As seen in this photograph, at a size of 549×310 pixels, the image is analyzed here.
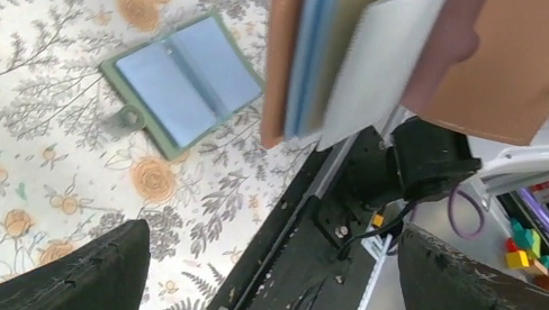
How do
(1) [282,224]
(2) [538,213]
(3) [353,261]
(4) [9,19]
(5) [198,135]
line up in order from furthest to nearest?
1. (2) [538,213]
2. (3) [353,261]
3. (1) [282,224]
4. (5) [198,135]
5. (4) [9,19]

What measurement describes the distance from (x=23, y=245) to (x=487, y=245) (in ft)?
2.325

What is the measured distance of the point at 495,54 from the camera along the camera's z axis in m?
0.215

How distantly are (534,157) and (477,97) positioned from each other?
33.3 cm

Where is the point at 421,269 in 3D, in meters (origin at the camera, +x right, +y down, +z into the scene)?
(0.037, 0.029, 0.122)

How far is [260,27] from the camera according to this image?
1.934 ft

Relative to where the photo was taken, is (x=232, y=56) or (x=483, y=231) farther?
(x=483, y=231)

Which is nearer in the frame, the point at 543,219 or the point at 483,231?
the point at 483,231

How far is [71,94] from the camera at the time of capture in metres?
0.393

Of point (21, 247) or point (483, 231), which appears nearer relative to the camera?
point (21, 247)

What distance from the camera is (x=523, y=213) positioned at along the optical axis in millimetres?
900

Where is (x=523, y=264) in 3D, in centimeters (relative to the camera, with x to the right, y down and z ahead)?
(42.4, 18.7, 81.0)

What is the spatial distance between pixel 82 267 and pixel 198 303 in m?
0.321

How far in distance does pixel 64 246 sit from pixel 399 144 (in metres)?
0.340

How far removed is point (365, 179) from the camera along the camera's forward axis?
56.4 centimetres

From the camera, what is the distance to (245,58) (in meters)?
0.526

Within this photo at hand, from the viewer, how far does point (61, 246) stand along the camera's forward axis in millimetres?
346

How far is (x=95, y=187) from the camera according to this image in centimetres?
37.9

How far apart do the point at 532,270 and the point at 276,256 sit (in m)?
0.599

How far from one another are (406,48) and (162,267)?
27.3cm

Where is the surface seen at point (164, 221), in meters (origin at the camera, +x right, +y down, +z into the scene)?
(-0.093, 0.057, 0.410)

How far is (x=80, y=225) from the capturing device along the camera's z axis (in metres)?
0.360

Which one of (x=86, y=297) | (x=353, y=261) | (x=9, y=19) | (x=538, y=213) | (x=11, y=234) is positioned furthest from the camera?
(x=538, y=213)
